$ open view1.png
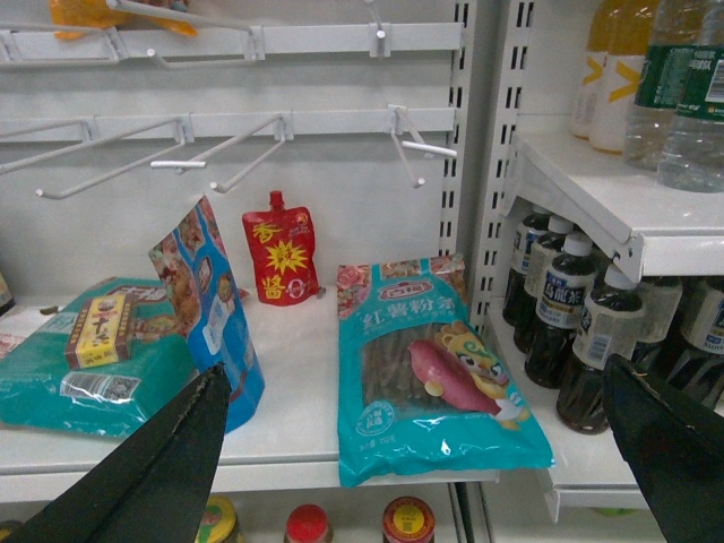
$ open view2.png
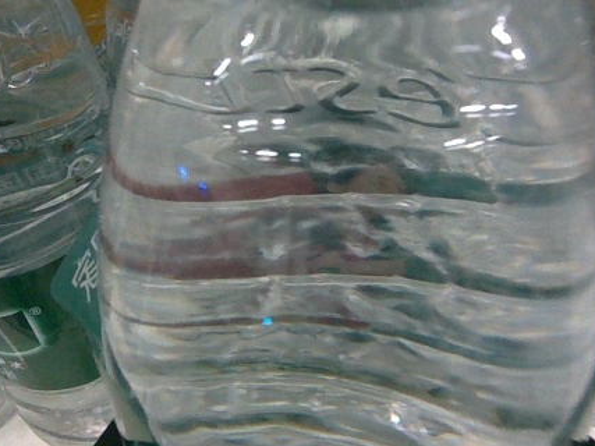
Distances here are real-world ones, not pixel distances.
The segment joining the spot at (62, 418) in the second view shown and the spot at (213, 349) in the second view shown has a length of 13.6 cm.
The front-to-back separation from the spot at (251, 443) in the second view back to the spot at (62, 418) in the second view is 11.3 cm.
